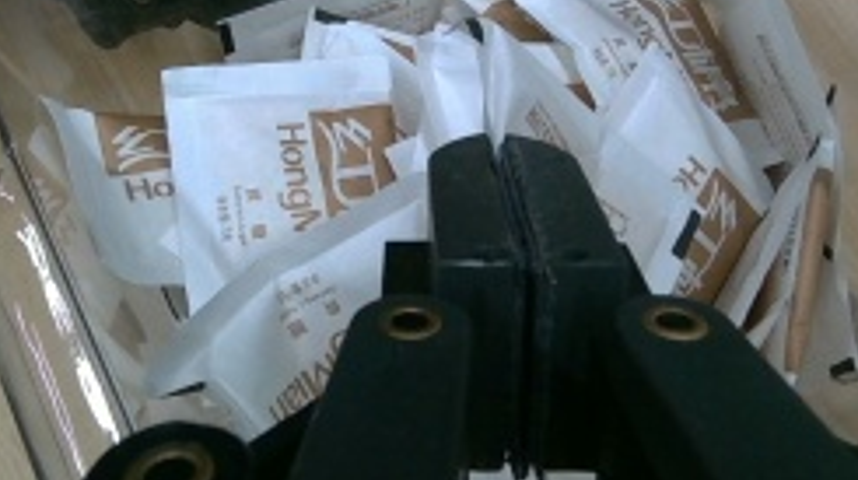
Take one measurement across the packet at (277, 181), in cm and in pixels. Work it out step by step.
Real size ≈ 4.4 cm
Endpoints: (176, 190), (389, 172)
Apparent size = √((389 − 176)² + (190 − 172)²) = 214 px
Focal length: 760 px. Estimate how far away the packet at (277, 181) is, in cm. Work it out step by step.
Depth = focal length × real size / apparent size = 760 × 4.4 / 214 = 15.6 cm
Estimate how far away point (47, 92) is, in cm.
16.5
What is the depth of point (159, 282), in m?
0.15
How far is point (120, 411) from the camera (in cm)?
11.3
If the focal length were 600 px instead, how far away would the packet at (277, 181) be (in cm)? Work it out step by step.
Depth = focal length × real size / apparent size = 600 × 4.4 / 214 = 12.3 cm
